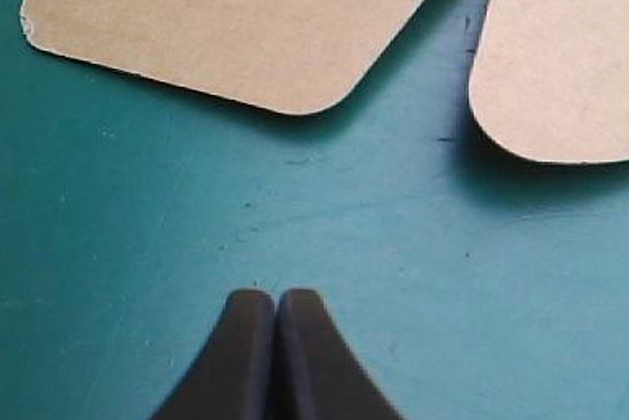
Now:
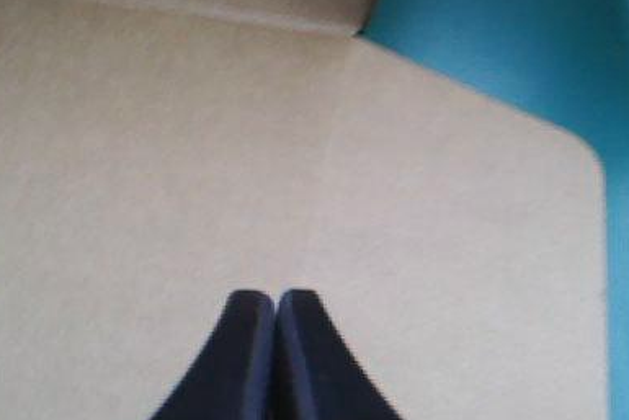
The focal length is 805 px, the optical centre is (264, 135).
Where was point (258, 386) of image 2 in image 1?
on the gripper
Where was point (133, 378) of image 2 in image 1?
hidden
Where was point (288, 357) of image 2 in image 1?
on the gripper
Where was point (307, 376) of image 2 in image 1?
on the gripper
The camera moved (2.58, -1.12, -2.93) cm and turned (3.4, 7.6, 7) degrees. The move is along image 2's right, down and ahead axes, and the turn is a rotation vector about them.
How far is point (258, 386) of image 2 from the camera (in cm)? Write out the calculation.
Same point in image 1: it moves with the camera, so can't triangulate
Depth by eye: about 9.1 cm
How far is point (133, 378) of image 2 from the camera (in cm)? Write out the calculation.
Same point in image 1: hidden, so can't triangulate
Depth by eye: about 25.7 cm
